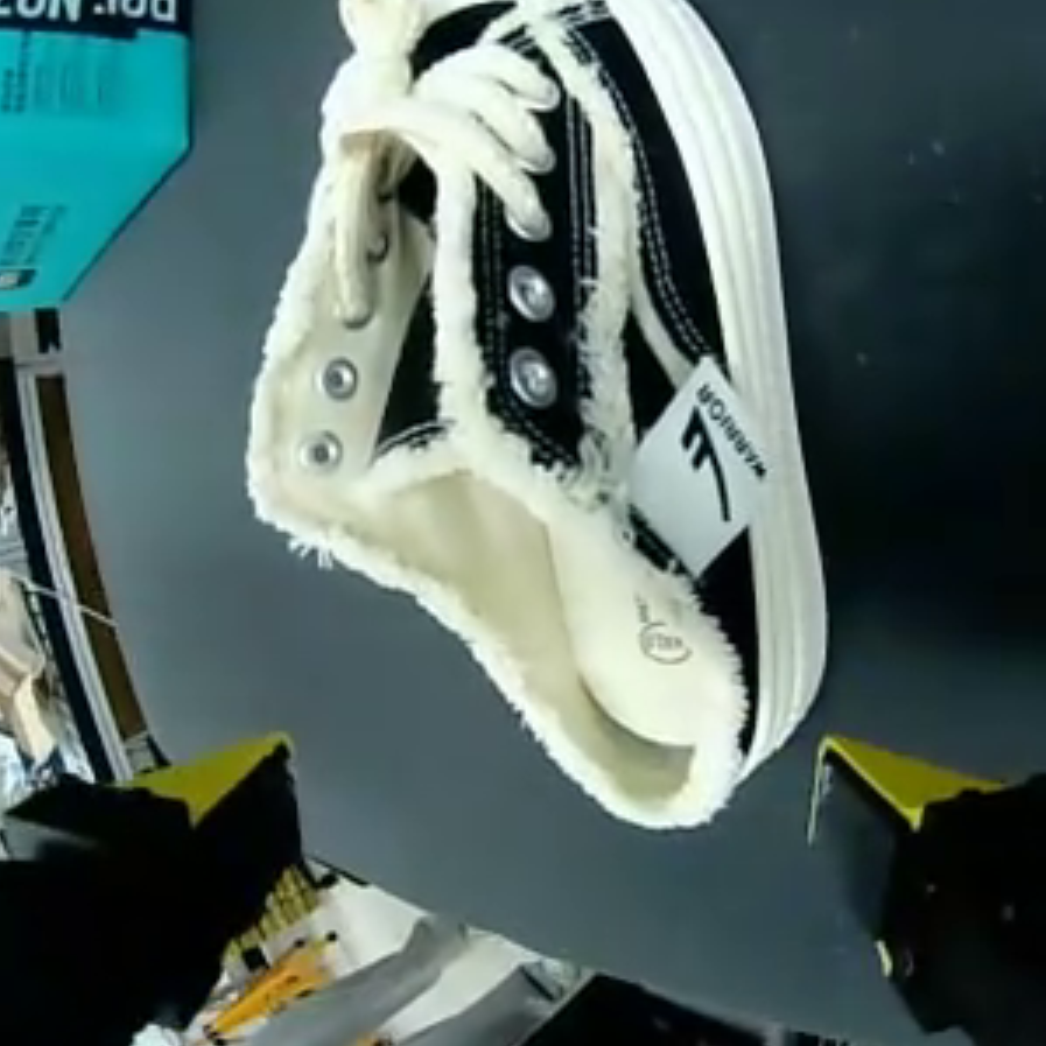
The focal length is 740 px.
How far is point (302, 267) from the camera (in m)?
0.164
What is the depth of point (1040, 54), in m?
0.126
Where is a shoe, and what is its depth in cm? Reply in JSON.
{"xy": [523, 418], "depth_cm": 12.6}
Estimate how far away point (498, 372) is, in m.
0.126
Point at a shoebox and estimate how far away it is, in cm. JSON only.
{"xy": [57, 120], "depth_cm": 30.6}
